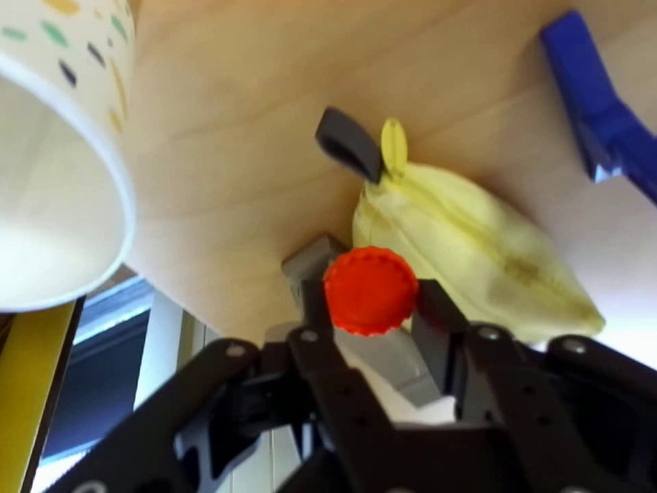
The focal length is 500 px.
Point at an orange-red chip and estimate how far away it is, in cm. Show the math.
Location: (369, 289)
Endpoints: (365, 247), (378, 335)
Apparent span = sqrt((378 - 365)^2 + (335 - 247)^2) = 89 px
Actual span ≈ 2.8 cm
Distance from the camera = focal length * actual span / apparent span = 500 * 2.8 / 89 = 15.7 cm
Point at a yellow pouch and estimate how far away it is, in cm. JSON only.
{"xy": [477, 253], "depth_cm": 26.0}
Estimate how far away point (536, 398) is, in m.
0.095
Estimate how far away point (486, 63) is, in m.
0.224
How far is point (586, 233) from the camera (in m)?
0.311
